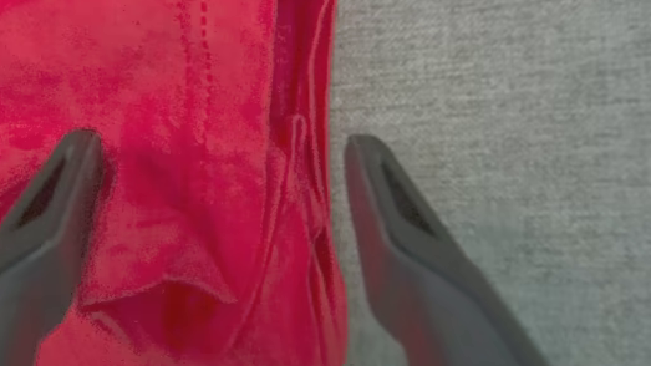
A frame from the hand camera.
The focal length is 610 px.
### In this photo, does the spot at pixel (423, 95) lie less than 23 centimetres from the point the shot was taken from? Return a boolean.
true

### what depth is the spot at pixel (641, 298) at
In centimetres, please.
Depth: 12.3 centimetres.

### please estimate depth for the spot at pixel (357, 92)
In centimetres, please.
Approximately 12.4 centimetres.

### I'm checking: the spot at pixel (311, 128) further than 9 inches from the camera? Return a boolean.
false

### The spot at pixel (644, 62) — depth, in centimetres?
It's about 11.8 centimetres away.

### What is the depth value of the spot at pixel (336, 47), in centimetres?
12.4 centimetres, roughly.

